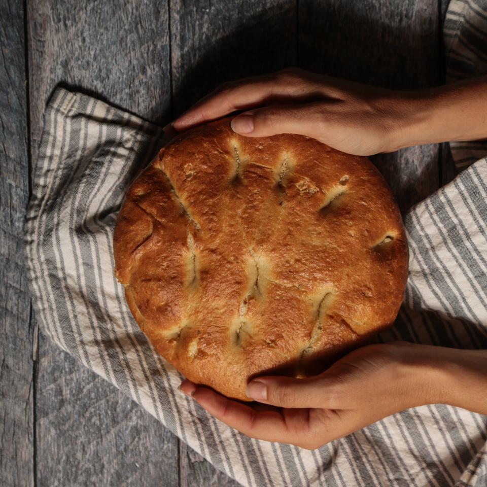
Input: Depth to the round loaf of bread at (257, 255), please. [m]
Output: It's about 0.562 meters away.
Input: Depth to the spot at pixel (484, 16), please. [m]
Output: It's about 0.667 meters away.
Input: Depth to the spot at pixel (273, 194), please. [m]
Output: It's about 0.572 meters away.
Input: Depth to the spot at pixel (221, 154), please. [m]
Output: It's about 0.579 meters away.
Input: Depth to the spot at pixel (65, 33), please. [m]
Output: It's about 0.673 meters away.
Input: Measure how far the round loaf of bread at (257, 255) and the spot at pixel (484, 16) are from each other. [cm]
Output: Straight line: 31.8 centimeters.
